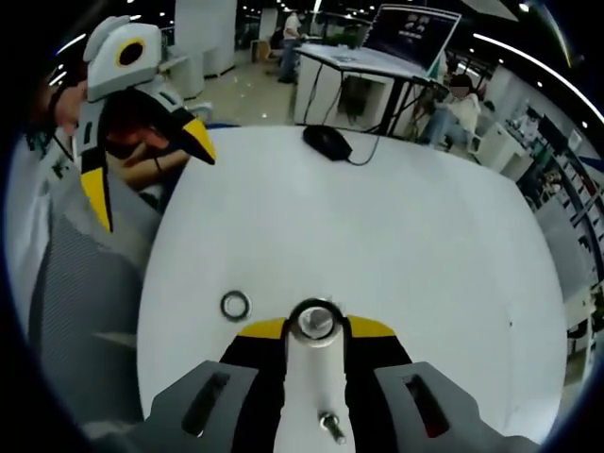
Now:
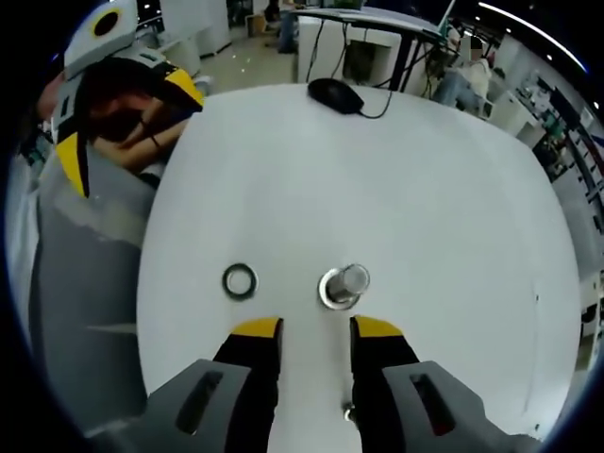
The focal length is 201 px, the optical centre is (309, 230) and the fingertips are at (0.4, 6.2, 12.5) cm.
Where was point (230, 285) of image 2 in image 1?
[227, 308]
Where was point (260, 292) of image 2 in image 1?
[252, 315]
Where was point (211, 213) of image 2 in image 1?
[212, 245]
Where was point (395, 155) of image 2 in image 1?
[376, 201]
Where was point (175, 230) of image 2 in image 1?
[178, 256]
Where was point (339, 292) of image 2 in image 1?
[318, 319]
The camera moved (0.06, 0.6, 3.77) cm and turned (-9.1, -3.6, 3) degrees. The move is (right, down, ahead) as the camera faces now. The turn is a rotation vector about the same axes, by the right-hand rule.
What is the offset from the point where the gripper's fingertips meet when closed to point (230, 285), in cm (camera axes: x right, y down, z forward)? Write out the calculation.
In image 1: (227, 308)
Lens distortion: too large to triangulate
Estimated depth: about 17.3 cm
Right of the camera: about -7.4 cm
Down from the camera: about 5.1 cm
Offset = (right, down, depth) - fingertips = (-7.4, 5.1, 17.3) - (0.4, 6.2, 12.5) = (-7.8, -1.1, 4.8) cm
Is that point where the fingertips would close? no
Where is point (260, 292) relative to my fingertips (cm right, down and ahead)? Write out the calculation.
In image 1: (252, 315)
Lens distortion: too large to triangulate
Estimated depth: about 17.2 cm
Right of the camera: about -4.5 cm
Down from the camera: about 5.6 cm
Offset = (right, down, depth) - fingertips = (-4.5, 5.6, 17.2) - (0.4, 6.2, 12.5) = (-4.9, -0.6, 4.7) cm
Is that point where the fingertips would close? no
